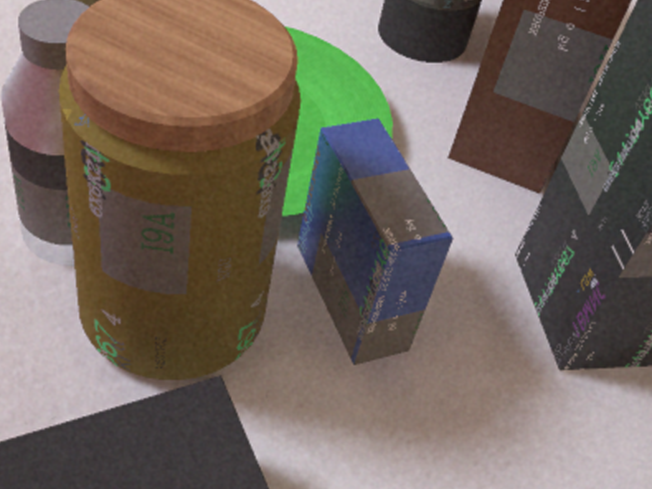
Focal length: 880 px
Q1. distance camera the jar at (x=177, y=172)
Measure in inches. A rough figure will do.
A1. roughly 11 in

Q2. Estimate the distance from the camera to the spot at (x=342, y=321). Measure in inches. A rough figure will do.
A2. roughly 16 in

Q3. Quick check: how far is the jar at (x=177, y=172) from the spot at (x=514, y=200) in inches? A rough figure will do.
A3. roughly 10 in

Q4. From the camera's viewpoint, is the spot at (x=514, y=200) closer in than the spot at (x=139, y=220)?
A4. no

Q5. In the actual world, the spot at (x=342, y=321) is how far from the spot at (x=307, y=238) in inches? A rough figure will do.
A5. roughly 2 in

